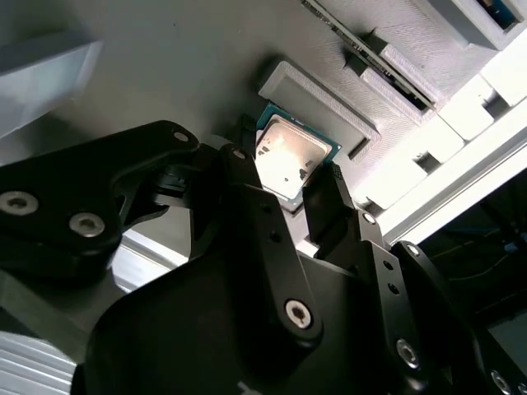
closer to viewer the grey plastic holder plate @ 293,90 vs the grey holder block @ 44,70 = grey holder block
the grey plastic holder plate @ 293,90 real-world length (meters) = 0.06
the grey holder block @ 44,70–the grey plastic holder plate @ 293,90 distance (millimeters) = 95
